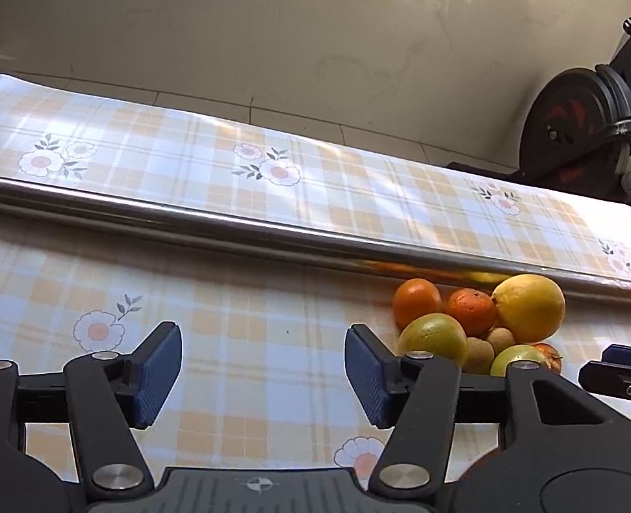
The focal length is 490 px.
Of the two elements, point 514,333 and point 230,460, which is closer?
point 230,460

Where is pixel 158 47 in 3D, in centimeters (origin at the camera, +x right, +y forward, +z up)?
(-51.1, 145.3, 69.4)

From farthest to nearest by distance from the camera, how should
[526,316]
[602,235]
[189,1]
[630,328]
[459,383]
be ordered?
[189,1] → [602,235] → [630,328] → [526,316] → [459,383]

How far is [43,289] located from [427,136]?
163.3 cm

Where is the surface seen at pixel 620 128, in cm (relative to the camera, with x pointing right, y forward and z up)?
(81.4, 107.1, 31.4)

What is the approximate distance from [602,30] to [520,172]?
660mm

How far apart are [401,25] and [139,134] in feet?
4.155

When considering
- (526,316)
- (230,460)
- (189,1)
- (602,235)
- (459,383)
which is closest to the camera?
(459,383)

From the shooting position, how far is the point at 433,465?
0.067 meters

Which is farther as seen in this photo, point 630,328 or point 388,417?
point 630,328

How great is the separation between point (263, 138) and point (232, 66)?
1170 millimetres

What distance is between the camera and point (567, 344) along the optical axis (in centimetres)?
40.1

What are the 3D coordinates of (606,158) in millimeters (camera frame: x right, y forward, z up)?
(799, 1135, 246)

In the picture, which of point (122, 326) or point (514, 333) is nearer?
point (122, 326)

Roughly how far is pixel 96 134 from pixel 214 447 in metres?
0.320

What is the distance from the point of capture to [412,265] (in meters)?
0.380

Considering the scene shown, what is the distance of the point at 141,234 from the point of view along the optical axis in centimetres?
33.3

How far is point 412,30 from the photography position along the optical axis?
1456 millimetres

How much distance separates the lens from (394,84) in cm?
159.2

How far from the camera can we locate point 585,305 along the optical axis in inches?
17.67

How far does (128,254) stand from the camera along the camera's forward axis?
1.087ft

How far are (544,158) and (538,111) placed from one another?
0.171 meters

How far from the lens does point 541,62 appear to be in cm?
152.0
